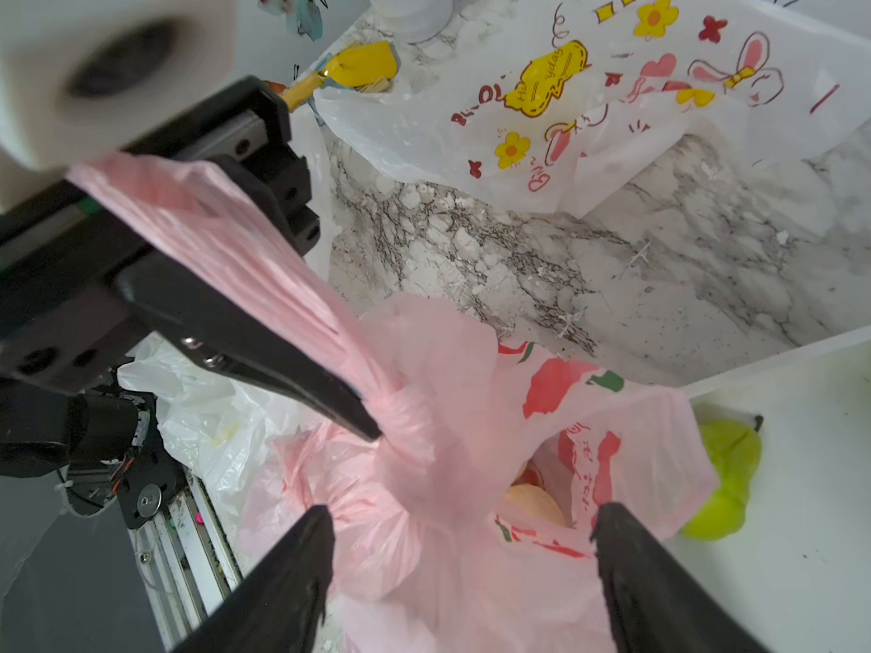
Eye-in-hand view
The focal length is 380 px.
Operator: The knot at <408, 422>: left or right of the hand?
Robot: left
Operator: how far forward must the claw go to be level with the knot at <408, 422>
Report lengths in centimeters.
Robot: 1.8 cm
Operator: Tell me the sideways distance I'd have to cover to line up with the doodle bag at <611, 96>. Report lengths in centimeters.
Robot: right 12.8 cm
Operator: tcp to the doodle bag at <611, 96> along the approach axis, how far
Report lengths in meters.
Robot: 0.295 m
